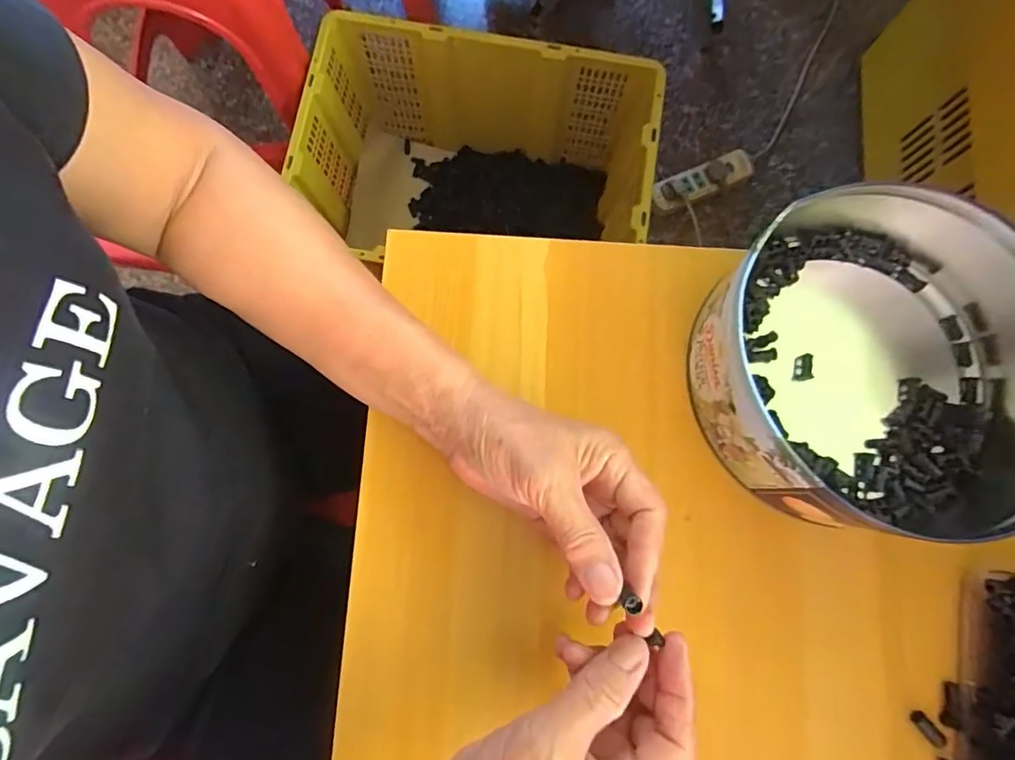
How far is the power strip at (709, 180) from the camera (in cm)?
94.9
